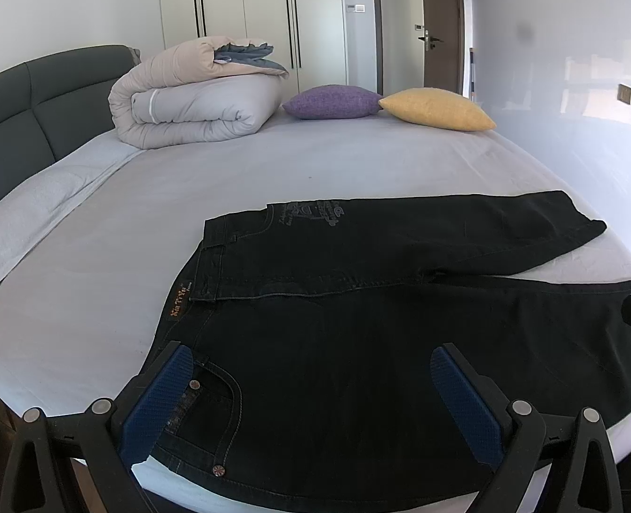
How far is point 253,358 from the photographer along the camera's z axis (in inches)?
12.34

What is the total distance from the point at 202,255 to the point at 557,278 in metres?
0.603

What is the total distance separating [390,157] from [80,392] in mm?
858

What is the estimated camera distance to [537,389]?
241 mm

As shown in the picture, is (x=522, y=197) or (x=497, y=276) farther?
(x=522, y=197)

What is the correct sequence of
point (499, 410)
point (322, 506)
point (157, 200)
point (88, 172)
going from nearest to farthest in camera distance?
point (499, 410), point (322, 506), point (157, 200), point (88, 172)

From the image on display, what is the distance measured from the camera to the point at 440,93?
3.323ft

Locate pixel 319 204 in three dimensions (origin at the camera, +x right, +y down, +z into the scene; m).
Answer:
(0.008, -0.101, 0.562)

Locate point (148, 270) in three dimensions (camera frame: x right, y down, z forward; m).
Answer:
(-0.305, 0.022, 0.473)

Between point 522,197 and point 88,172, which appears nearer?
point 522,197

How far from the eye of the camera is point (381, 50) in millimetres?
2422

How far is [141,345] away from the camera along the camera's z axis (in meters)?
0.340

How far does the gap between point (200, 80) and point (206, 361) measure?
1259 millimetres

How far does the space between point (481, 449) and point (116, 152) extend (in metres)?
1.640

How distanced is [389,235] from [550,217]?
40.4cm

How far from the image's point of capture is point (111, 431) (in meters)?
0.058

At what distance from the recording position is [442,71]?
2169mm

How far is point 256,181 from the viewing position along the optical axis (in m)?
0.715

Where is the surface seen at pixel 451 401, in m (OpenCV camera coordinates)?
(0.053, 0.055, 0.094)

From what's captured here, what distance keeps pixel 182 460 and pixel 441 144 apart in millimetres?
1011

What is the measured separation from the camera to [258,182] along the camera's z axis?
703 mm

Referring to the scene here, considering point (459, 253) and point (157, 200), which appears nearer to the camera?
point (459, 253)

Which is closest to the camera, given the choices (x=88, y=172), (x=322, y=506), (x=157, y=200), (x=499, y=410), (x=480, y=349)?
(x=499, y=410)
